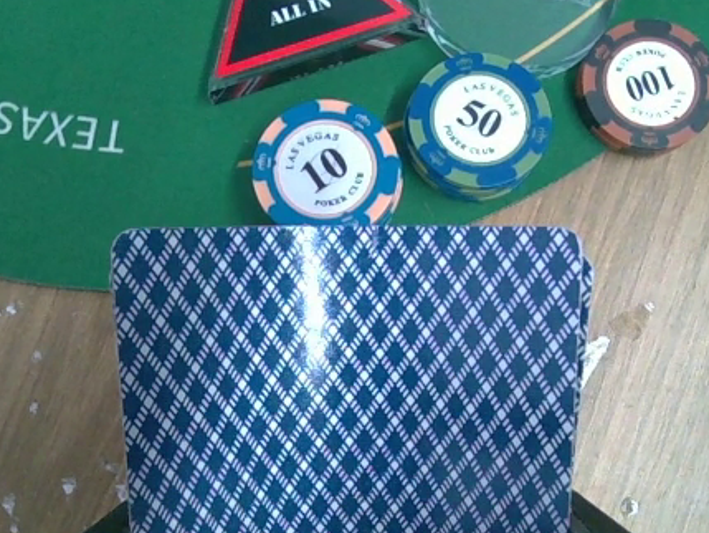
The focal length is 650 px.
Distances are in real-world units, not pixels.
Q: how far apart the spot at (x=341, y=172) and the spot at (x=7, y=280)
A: 106 mm
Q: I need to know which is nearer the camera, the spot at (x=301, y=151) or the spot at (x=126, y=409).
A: The spot at (x=126, y=409)
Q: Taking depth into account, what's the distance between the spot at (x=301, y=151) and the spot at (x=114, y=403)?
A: 90 mm
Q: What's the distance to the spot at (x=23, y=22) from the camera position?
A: 207 mm
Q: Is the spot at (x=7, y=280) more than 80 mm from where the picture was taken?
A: Yes
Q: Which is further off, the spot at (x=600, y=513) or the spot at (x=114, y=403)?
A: The spot at (x=114, y=403)
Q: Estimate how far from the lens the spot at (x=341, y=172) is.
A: 177 mm
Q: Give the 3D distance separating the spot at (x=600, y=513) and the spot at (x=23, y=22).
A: 215 mm
